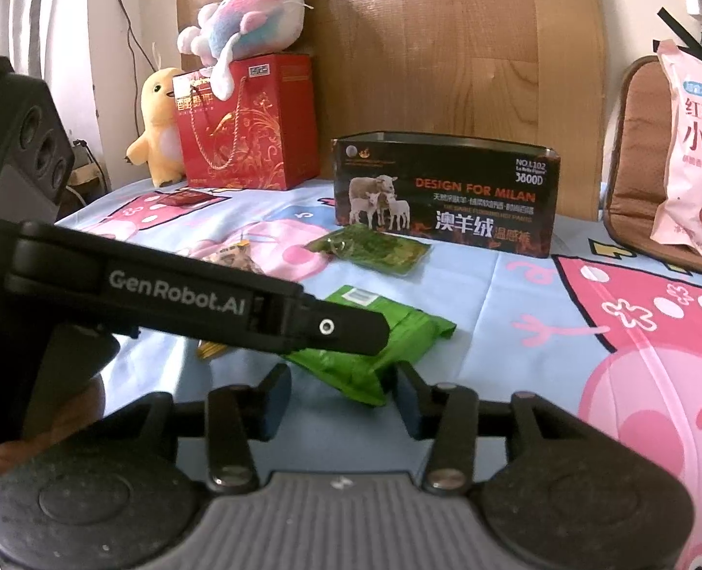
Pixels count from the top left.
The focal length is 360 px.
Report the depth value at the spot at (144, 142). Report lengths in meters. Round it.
0.53 m

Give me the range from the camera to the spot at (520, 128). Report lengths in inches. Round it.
16 in

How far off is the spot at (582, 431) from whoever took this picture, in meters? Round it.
0.06 m

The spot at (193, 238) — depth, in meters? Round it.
0.33 m

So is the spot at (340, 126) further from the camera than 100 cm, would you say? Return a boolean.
false

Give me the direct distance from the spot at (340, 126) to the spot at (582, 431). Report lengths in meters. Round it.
0.53 m

